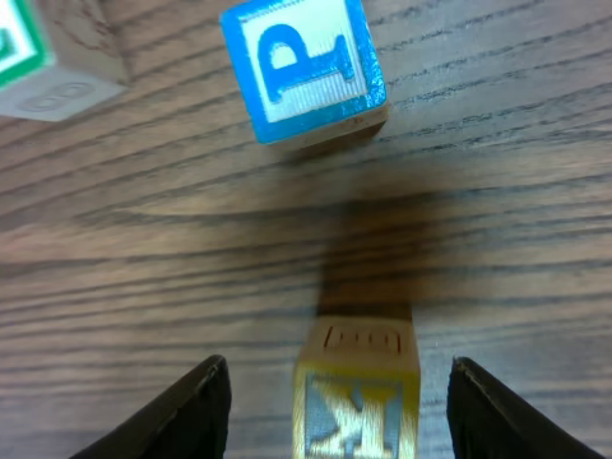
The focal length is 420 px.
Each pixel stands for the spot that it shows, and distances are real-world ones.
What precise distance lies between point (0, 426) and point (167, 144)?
0.121 meters

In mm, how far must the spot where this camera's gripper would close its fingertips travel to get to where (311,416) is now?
11

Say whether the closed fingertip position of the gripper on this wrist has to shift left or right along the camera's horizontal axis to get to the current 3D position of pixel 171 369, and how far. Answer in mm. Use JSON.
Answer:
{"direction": "left", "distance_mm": 51}

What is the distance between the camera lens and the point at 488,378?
7.8 centimetres

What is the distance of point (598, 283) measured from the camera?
0.108 m

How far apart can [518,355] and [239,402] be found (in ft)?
0.288

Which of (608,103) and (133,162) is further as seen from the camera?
(133,162)

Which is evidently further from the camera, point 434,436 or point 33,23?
point 434,436

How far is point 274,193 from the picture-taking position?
4.85 inches

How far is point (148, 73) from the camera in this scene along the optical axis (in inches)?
4.95

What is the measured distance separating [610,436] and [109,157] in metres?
0.172

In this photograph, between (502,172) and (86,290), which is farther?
(86,290)

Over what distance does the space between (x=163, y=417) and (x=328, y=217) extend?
0.070 m

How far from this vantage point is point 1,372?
0.501 ft

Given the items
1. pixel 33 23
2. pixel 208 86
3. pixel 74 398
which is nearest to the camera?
pixel 33 23

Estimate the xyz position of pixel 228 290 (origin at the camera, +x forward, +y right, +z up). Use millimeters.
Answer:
(131, -24, -19)

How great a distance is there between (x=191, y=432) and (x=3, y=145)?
118 millimetres

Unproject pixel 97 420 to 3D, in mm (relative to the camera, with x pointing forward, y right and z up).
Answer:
(148, -72, -66)

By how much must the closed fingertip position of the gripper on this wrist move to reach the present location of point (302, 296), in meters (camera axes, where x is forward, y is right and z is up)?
(0.032, -0.008, 0.014)

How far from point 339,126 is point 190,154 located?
53 mm

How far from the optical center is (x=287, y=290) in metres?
0.127

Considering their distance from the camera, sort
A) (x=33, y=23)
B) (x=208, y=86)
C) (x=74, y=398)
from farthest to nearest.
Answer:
(x=74, y=398)
(x=208, y=86)
(x=33, y=23)

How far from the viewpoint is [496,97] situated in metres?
0.107

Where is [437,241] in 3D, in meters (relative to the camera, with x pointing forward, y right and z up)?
(0.116, 0.038, -0.003)

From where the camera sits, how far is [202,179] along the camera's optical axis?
0.127 m

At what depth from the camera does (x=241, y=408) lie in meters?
0.136

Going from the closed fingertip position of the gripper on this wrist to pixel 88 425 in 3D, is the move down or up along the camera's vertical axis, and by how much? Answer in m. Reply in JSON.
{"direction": "down", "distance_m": 0.034}
